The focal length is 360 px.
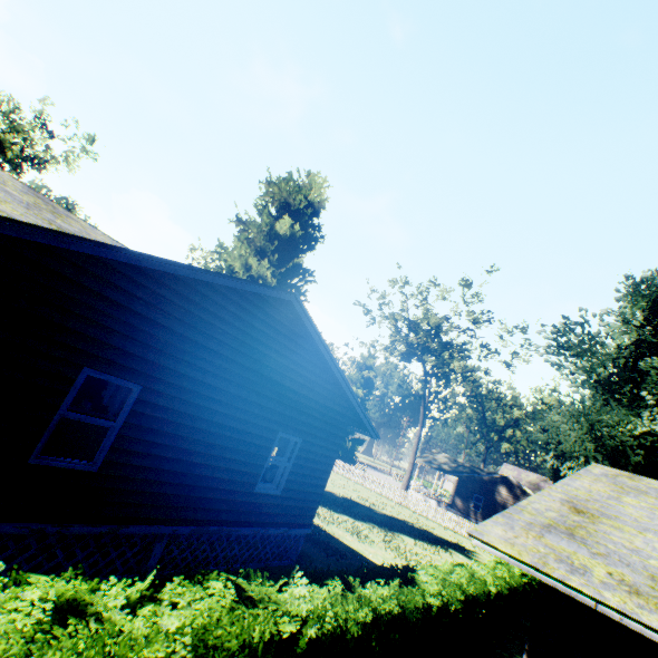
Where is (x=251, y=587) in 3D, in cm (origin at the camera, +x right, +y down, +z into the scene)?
(-110, 366, 510)

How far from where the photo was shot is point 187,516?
310 inches

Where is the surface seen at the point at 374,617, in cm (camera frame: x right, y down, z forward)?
(78, 501, 618)

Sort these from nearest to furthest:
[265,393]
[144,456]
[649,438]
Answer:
[144,456] < [265,393] < [649,438]

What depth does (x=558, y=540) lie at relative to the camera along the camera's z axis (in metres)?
4.81

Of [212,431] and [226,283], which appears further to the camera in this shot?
[212,431]

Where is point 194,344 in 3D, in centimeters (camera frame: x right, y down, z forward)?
(-276, 31, 741)

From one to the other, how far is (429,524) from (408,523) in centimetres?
481

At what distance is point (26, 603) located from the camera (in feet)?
10.7

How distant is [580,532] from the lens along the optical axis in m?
5.12

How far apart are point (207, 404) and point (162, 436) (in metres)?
1.07

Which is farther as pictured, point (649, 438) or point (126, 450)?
point (649, 438)

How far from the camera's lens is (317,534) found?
14.9m

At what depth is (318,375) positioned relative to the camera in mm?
10536

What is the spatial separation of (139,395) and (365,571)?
5793 mm

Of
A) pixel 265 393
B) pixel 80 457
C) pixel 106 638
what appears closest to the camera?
pixel 106 638

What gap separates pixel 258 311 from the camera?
8.53 meters

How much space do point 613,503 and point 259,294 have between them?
8270mm

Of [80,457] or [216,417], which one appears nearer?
[216,417]

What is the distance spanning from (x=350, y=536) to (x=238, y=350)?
1273 cm

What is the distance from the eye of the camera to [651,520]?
5903 mm

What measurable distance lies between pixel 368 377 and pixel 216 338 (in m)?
42.8

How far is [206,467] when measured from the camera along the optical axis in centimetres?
806
